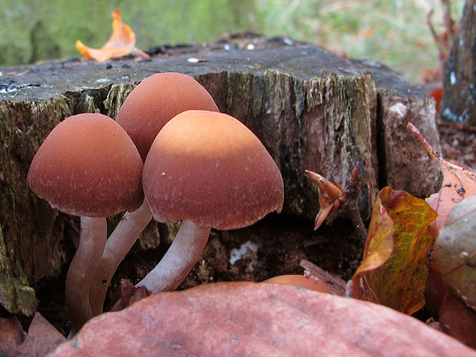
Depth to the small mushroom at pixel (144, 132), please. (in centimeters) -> The depth is 20.2 centimeters.
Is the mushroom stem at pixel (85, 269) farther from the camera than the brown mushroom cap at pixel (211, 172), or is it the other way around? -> The mushroom stem.
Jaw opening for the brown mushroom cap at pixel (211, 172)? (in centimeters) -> It's about 3.6 centimeters across.
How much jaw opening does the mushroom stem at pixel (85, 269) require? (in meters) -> Probably around 0.008 meters.
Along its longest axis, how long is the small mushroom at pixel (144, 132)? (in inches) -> Looks like 2.9 inches.
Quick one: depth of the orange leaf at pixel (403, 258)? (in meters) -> Estimated at 0.198 meters.
